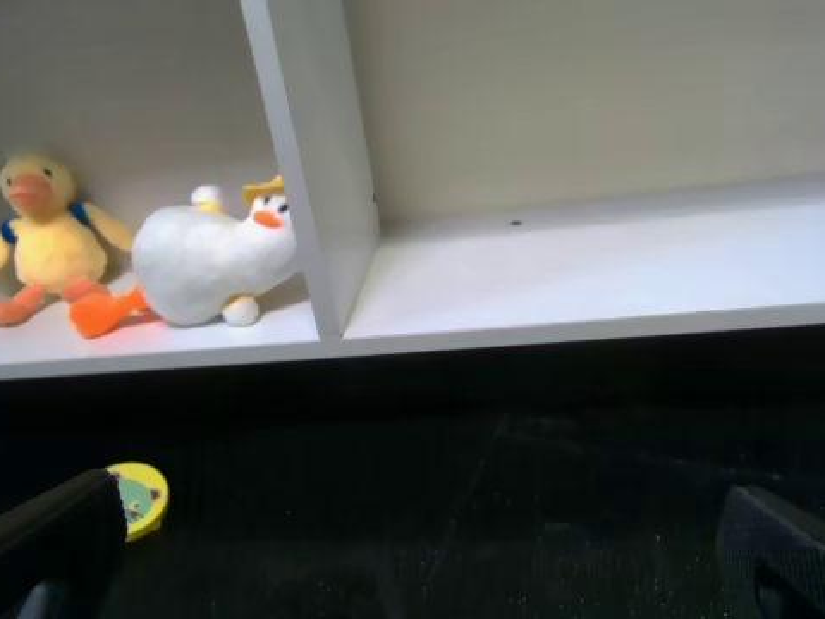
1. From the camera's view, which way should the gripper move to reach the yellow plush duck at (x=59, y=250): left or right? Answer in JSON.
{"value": "left"}
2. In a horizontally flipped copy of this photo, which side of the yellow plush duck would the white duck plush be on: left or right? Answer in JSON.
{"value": "left"}
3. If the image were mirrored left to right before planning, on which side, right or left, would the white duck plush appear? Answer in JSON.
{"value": "right"}
